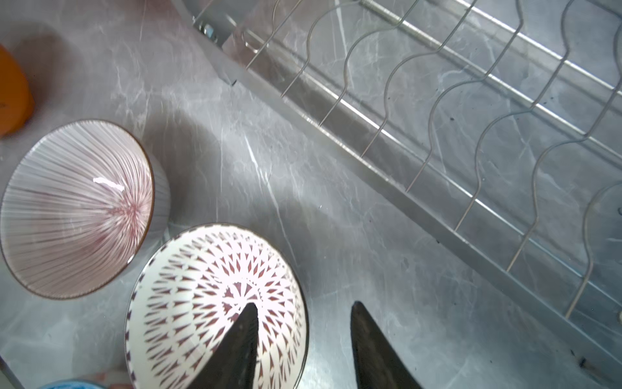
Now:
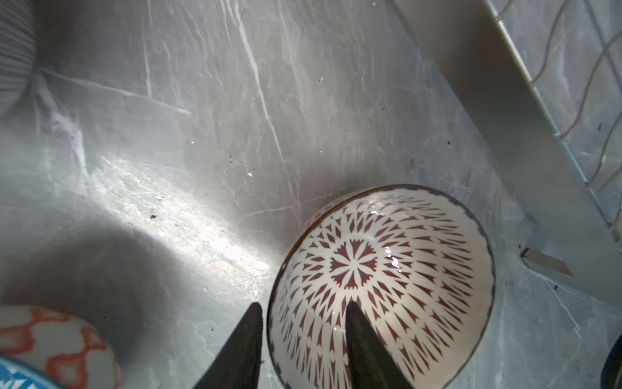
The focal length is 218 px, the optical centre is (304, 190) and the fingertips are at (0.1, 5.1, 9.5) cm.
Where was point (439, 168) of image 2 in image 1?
[434, 265]
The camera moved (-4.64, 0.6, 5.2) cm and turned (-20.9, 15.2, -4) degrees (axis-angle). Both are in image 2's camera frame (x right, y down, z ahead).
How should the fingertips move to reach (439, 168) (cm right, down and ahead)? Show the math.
In image 1: (434, 265)
Lens distortion: small
With the camera's turn undone = (434, 265) rotated by (20.9, -15.2, 4) degrees = (358, 185)
Shift in x = 358 - 439 = -81 px
Pixels from centre = 358 - 304 = 54 px
Depth = (focal length × move right - pixels from centre × move ahead) / shift = (218 × (-4.64) - 54 × 5.2) / (-81) = (-1011.52 - 280.8) / (-81) = -1292.32 / (-81) = 16.0 cm
Right of the camera = (x - centre x) × depth / focal length = (439 - 304) × 16.0 / 218 = 9.9 cm
Down from the camera = (y - centre y) × depth / focal length = (168 - 190) × 16.0 / 218 = -1.6 cm
From the fingertips = (right, down, depth) - fingertips = (9.9, -1.6, 16.0) - (0.1, 5.1, 9.5) = (9.8, -6.7, 6.5) cm
Would closing now pinch that exact spot? no
